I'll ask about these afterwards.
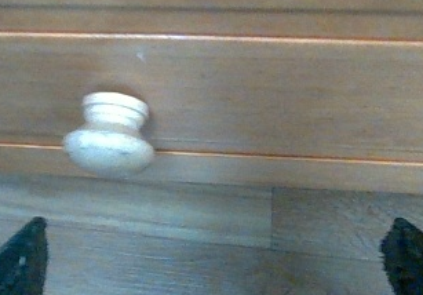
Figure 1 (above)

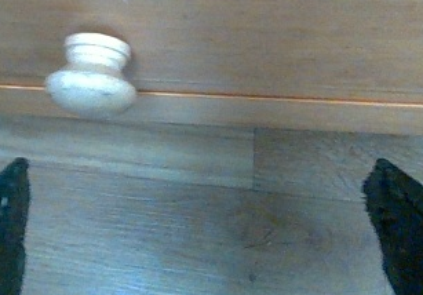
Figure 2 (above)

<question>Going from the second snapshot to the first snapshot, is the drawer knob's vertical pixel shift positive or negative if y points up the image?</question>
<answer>negative</answer>
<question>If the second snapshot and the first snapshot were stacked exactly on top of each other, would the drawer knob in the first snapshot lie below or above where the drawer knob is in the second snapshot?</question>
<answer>below</answer>
